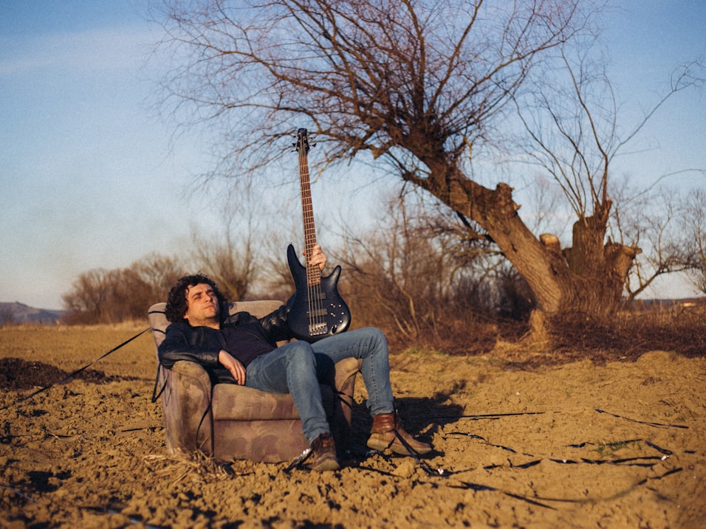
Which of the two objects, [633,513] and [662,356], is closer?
[633,513]

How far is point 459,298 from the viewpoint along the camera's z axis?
12489 millimetres

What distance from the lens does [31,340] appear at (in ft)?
50.0

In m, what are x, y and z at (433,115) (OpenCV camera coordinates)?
(1.19, -2.21, 9.42)

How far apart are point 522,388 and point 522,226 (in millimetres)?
4045

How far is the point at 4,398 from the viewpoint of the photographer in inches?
238

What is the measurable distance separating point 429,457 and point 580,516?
128 cm

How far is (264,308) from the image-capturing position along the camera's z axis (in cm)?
501

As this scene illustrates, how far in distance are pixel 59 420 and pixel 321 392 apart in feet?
8.82

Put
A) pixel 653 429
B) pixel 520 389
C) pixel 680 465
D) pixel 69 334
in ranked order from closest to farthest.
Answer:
pixel 680 465
pixel 653 429
pixel 520 389
pixel 69 334

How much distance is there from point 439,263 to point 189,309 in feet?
26.5

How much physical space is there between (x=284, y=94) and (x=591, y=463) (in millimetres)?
7037

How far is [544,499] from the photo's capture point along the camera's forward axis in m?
3.13

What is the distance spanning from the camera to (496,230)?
33.4 feet

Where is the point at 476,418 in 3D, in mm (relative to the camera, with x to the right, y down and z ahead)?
(1041, 1300, 5362)

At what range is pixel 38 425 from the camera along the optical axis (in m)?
5.00

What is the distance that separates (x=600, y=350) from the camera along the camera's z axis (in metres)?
8.88

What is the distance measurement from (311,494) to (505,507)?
940mm

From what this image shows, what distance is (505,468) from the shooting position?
3.73 m

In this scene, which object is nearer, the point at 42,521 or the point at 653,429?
the point at 42,521

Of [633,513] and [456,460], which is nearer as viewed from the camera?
[633,513]

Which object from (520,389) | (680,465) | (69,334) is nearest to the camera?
(680,465)

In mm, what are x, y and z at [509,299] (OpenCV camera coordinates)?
(3179, 722, 12968)
